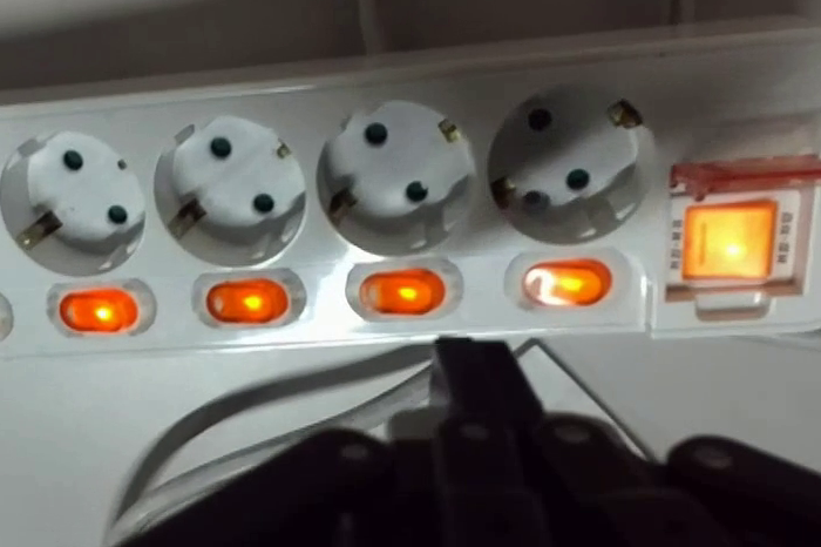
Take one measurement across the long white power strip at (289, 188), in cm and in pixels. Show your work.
Physical size ~ 7.4 cm
Endpoints: (285, 70), (296, 345)
Size in pixels = sqrt((296 - 285)**2 + (345 - 70)**2) = 275 px
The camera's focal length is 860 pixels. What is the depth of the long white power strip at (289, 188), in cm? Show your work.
Distance from the camera = focal length * physical size / size in pixels = 860 * 7.4 / 275 = 23.1 cm
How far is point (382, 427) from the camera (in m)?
0.286
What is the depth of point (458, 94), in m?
0.204
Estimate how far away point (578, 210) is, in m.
0.223
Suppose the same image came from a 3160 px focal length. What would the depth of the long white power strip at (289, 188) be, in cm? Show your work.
Distance from the camera = focal length * physical size / size in pixels = 3160 * 7.4 / 275 = 85.0 cm
